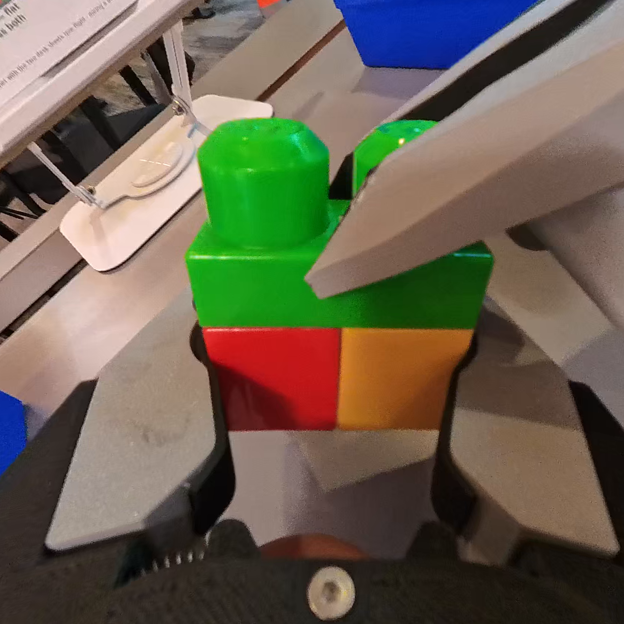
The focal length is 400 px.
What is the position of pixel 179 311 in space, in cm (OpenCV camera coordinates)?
(-3.6, 0.0, 11.3)

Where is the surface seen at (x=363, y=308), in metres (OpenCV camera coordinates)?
(0.012, -0.001, 0.088)

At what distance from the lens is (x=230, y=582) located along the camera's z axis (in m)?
0.051

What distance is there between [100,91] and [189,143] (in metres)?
4.301

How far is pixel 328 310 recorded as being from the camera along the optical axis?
0.089 meters

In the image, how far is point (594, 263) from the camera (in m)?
0.068

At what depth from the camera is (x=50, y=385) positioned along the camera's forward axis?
0.300 meters

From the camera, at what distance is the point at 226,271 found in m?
0.085

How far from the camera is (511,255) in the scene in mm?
194

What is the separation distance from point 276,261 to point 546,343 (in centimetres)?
13.7

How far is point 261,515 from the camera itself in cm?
17.8

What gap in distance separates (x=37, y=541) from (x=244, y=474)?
14.0 centimetres

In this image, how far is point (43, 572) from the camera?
57mm

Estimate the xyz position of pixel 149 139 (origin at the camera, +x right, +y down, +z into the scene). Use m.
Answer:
(-0.184, -0.199, 0.473)

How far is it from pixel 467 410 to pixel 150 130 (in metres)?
0.537

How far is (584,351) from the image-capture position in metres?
0.155

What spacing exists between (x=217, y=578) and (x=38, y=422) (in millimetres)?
292
